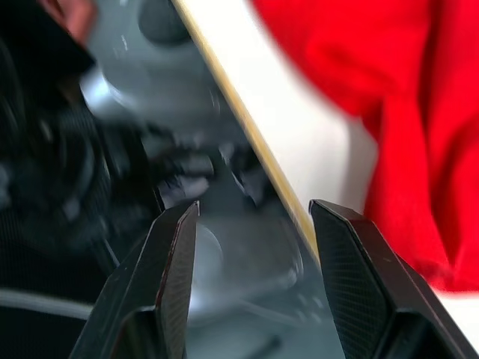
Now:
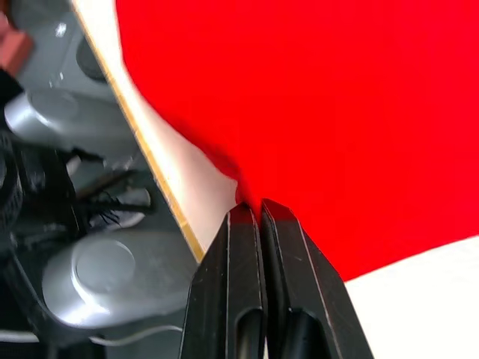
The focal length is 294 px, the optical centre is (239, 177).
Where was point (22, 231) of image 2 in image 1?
[110, 214]
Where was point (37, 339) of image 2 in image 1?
hidden
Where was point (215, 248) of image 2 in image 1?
on the gripper
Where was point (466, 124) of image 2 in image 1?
out of view
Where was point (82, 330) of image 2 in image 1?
hidden
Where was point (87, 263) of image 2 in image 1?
hidden
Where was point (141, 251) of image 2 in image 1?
[224, 238]
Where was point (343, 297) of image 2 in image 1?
on the gripper
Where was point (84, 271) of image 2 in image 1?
hidden
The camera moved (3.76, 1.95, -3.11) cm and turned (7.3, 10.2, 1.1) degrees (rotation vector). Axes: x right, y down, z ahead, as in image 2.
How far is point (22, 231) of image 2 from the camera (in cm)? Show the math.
In image 1: (110, 214)
Lens distortion: small
With the camera's turn undone = (110, 214) rotated by (-7.3, -10.2, -1.1) degrees = (38, 262)
Shift in y = 262 - 231 = 31 px
Pixels from centre = 262 - 177 = 85 px
Depth = (focal length * move down - pixels from centre * move ahead) / shift = (294 * 1.95 - 85 * (-3.11)) / 31 = (573.3 - (-264.35)) / 31 = 837.65 / 31 = 27.0 cm
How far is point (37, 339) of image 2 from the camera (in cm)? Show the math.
In image 1: hidden, so can't triangulate
Estimated depth ~ 28.0 cm
